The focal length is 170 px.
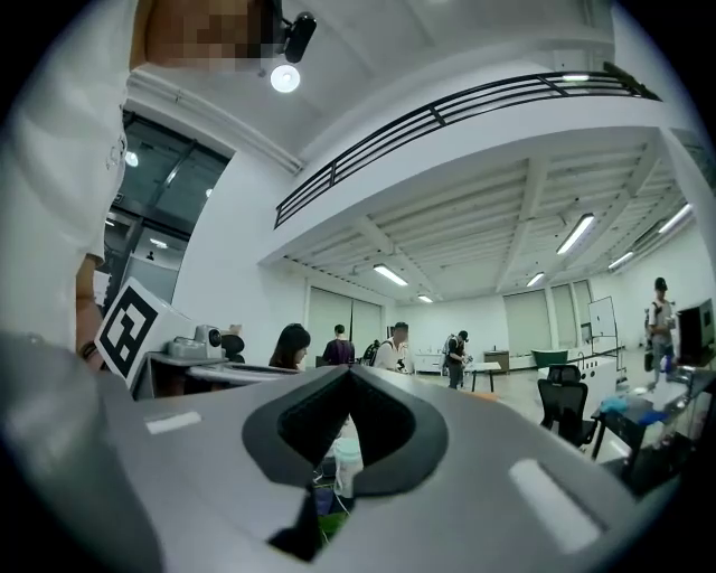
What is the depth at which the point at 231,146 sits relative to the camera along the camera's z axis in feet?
8.027

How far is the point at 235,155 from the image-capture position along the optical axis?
100.73 inches

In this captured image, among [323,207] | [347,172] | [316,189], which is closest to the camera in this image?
[323,207]

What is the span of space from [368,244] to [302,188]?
64.90 inches

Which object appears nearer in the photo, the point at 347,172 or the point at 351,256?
the point at 347,172

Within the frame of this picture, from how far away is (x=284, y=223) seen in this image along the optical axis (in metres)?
2.462

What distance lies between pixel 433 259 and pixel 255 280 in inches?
136.30

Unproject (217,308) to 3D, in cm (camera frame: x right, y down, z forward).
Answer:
(-226.3, 39.2, 234.7)

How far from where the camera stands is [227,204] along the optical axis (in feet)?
8.221

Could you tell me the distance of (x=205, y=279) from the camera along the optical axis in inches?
87.53

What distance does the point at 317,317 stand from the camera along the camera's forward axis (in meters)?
4.100

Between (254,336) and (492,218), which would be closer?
(492,218)

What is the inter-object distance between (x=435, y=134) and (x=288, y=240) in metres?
2.095

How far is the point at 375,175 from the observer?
4.735ft

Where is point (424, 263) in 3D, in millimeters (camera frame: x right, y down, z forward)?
(1473, -444, 3411)

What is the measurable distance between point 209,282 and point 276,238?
134.4cm

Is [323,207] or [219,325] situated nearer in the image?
[323,207]

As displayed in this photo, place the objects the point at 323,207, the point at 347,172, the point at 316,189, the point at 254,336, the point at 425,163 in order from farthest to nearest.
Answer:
the point at 254,336 → the point at 316,189 → the point at 347,172 → the point at 323,207 → the point at 425,163

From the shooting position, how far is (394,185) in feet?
4.220

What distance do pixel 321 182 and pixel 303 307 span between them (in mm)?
2570

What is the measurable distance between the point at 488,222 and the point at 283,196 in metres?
3.970

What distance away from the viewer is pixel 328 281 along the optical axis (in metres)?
4.321

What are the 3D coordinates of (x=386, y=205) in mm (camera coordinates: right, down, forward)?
(305, -760, 1525)
